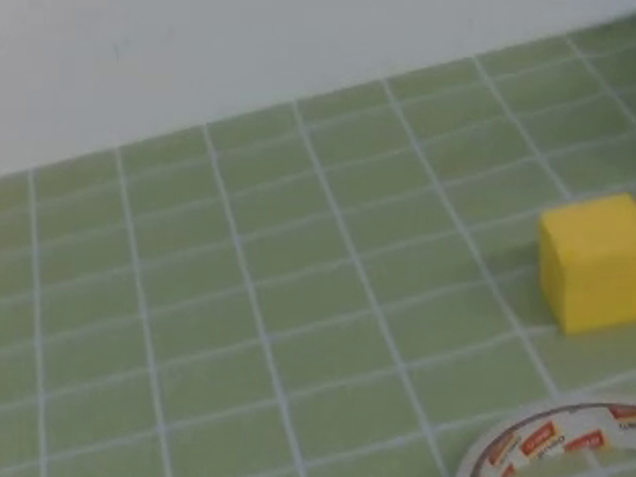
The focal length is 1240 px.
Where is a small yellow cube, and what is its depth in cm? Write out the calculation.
Pixel: (600, 250)
Edges: (588, 200), (612, 325)
Size in pixels = √((612 - 588)² + (325 - 200)²) = 127 px
True size ≈ 5.2 cm
Depth = focal length × true size / size in pixels = 1240 × 5.2 / 127 = 50.8 cm
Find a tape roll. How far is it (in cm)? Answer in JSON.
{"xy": [551, 430], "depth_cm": 45.4}
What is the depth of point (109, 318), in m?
0.589
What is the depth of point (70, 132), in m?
0.715
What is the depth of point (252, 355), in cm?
54.5
